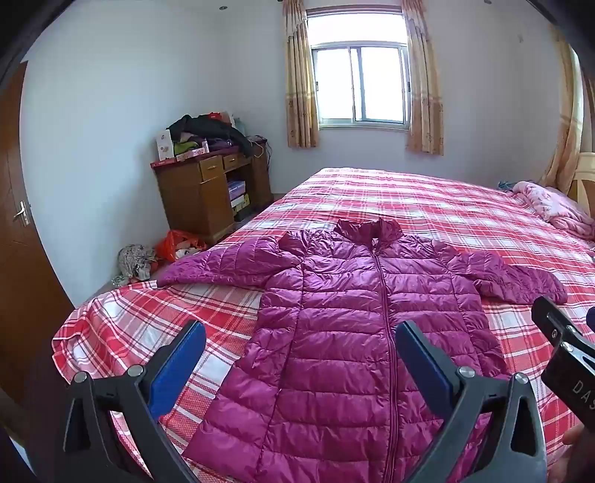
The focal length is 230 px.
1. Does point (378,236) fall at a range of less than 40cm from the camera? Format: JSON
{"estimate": false}
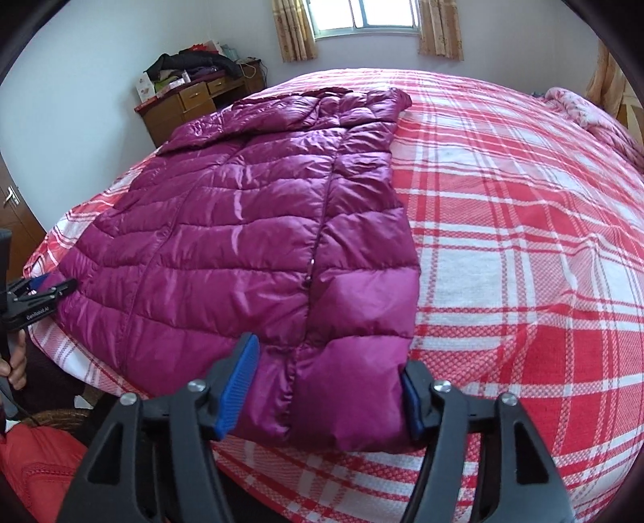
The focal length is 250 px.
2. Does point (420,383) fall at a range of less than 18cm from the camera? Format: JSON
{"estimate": true}
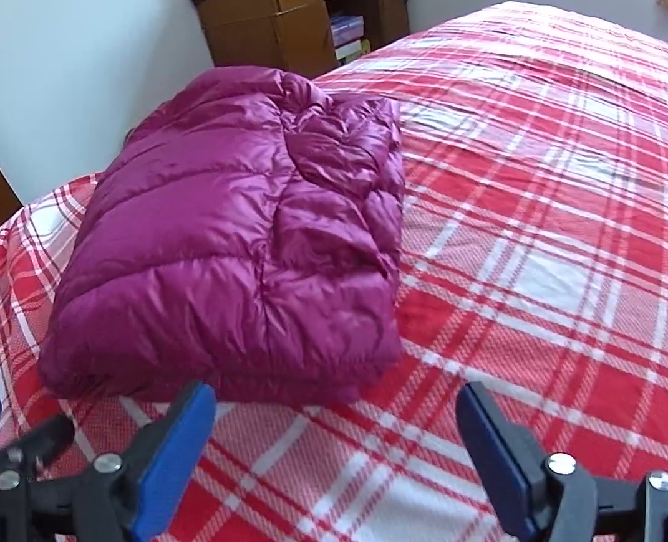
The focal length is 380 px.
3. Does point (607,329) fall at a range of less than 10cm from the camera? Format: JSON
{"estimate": false}
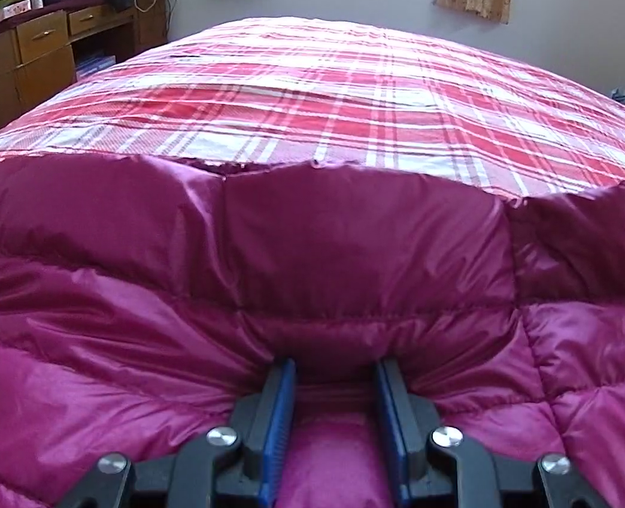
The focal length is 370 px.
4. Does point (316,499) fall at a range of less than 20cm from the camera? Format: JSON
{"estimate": true}
